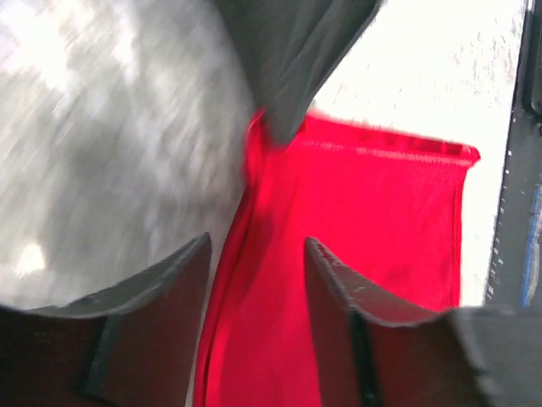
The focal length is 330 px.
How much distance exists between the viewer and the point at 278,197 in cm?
20.1

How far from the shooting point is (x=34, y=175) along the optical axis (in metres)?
0.14

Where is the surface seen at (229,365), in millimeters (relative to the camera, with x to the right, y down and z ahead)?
(-23, 89, 184)

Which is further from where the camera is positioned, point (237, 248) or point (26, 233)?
point (237, 248)

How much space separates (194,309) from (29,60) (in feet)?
0.43

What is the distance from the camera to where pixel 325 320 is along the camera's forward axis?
92 millimetres

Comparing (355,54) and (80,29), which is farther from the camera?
(355,54)

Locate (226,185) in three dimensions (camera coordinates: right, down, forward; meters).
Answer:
(-0.025, -0.012, 0.188)

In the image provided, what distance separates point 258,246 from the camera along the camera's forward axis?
0.19 metres

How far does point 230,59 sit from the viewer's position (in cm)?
19.1

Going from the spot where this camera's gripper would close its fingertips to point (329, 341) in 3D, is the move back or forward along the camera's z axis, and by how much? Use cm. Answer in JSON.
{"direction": "back", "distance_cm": 6.3}

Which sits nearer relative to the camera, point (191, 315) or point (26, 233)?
point (191, 315)

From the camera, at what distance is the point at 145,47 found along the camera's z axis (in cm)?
16.9

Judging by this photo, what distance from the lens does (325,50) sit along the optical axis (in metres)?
0.14

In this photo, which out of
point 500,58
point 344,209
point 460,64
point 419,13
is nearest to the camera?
point 344,209

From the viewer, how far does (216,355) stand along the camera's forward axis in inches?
7.02

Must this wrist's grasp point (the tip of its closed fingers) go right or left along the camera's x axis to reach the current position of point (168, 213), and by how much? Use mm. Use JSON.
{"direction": "left", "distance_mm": 47}

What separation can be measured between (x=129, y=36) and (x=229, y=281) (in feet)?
0.45

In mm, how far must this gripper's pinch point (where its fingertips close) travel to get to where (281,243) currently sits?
55

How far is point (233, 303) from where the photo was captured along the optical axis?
0.606ft

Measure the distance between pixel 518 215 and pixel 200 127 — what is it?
343 mm

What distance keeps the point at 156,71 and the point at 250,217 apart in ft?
0.30

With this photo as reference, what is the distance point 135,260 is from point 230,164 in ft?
0.24

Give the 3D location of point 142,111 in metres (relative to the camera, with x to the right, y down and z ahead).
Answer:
(-0.064, -0.048, 0.167)

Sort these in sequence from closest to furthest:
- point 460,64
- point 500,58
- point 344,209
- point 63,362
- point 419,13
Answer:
1. point 63,362
2. point 344,209
3. point 419,13
4. point 460,64
5. point 500,58

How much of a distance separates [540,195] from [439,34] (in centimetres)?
21.5

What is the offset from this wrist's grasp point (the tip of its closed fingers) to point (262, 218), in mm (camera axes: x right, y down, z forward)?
(2, -10, 45)
